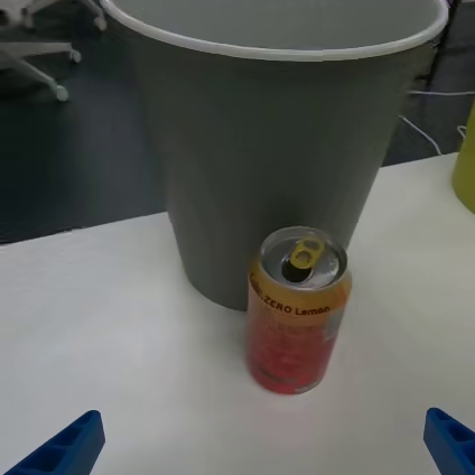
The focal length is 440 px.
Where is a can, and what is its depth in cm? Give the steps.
Location: (297, 292)
Opposite edges: (249, 296), (339, 323)
Apparent span = sqrt((339 - 249)**2 + (323 - 296)**2) = 94 px
Actual span ~ 5.9 cm
Distance from the camera = focal length * actual span / apparent span = 440 * 5.9 / 94 = 27.6 cm
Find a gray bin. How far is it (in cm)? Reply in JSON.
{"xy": [257, 91], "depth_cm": 21.9}
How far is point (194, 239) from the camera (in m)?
0.341
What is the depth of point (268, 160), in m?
0.258
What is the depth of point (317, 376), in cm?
32.8
